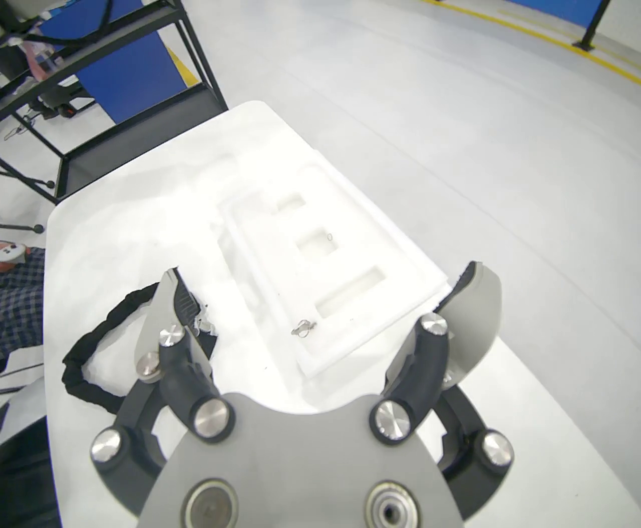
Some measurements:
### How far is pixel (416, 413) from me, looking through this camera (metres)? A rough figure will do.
~0.06 m.

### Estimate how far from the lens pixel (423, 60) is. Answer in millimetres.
~1630 mm.

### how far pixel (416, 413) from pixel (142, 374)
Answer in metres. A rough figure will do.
~0.08 m.

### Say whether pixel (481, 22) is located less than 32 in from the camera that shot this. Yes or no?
No.

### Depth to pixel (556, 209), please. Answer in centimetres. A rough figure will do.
~97 cm.

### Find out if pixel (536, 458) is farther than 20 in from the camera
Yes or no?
No.

